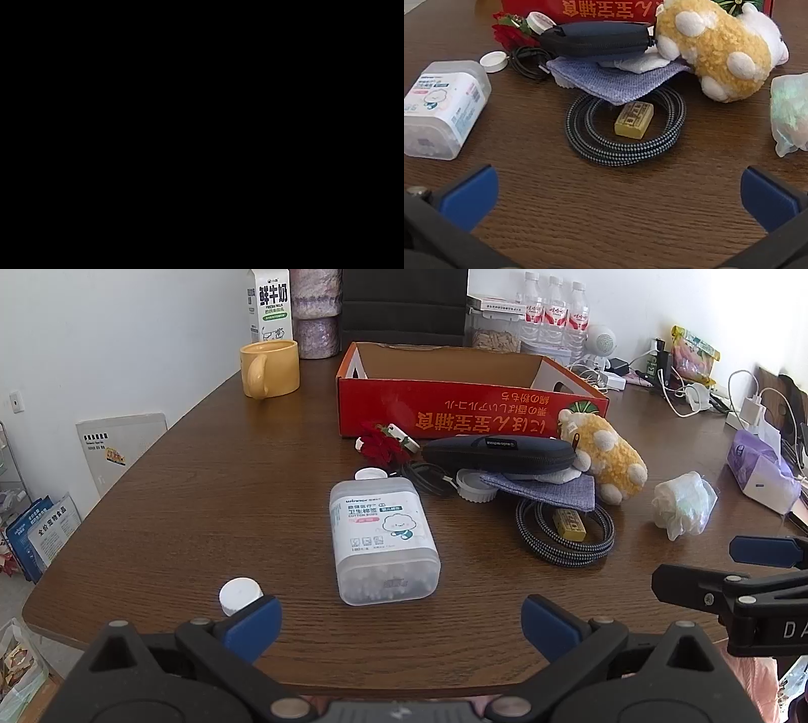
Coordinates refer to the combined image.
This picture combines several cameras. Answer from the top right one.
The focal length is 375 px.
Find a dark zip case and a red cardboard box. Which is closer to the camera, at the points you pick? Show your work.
Dark zip case: pixel (595, 39), depth ≈ 27.8 cm
Red cardboard box: pixel (634, 2), depth ≈ 40.9 cm
Depths: 27.8 < 40.9
Answer: dark zip case
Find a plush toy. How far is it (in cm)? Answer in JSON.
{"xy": [712, 49], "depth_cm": 27.8}
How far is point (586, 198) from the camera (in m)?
0.236
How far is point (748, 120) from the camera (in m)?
0.284
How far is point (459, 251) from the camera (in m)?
0.061
